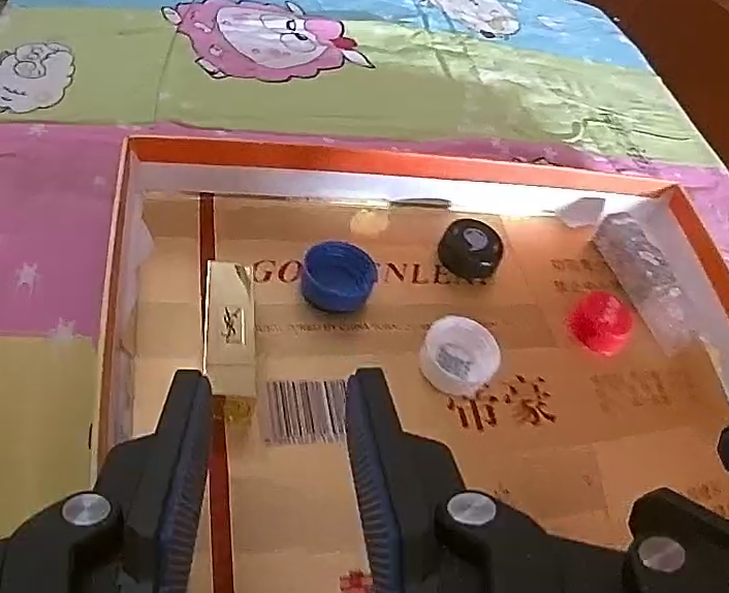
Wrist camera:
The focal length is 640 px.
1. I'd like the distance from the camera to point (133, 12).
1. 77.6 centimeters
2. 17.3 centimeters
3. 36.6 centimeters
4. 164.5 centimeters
3.
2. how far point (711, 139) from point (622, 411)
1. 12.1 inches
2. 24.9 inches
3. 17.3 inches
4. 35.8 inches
2.
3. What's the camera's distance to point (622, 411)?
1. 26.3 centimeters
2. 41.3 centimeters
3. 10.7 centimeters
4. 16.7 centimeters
1.
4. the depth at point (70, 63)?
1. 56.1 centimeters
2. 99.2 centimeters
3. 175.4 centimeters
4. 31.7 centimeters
4.
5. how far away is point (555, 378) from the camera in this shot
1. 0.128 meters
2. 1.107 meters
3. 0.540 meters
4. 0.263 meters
4.
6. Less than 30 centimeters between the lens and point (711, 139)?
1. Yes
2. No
2.
